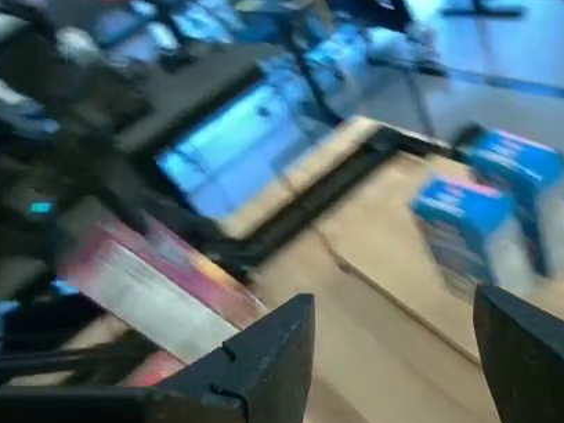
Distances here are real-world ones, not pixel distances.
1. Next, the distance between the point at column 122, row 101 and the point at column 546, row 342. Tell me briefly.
Around 1.0 ft, point to point.
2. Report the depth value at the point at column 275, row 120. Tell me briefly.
Its depth is about 11.1 ft.
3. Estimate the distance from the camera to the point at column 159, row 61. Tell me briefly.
Estimated at 4.2 ft.
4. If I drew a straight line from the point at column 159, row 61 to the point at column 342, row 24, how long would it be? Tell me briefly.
Best guess: 8.8 ft.
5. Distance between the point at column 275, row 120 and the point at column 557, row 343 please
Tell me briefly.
That's roughly 11.1 ft.
